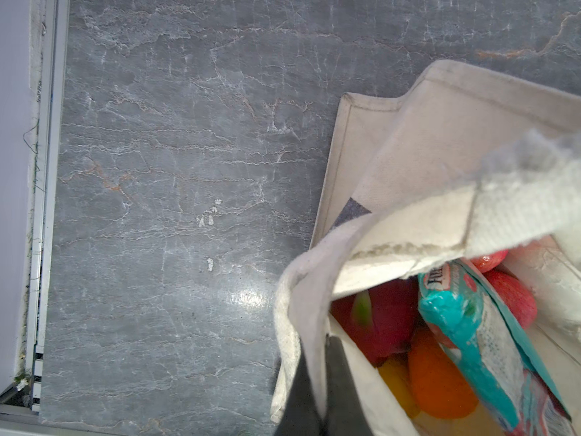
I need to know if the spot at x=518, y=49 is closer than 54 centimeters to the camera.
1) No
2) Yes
2
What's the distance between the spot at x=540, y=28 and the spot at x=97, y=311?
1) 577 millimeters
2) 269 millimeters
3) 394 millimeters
1
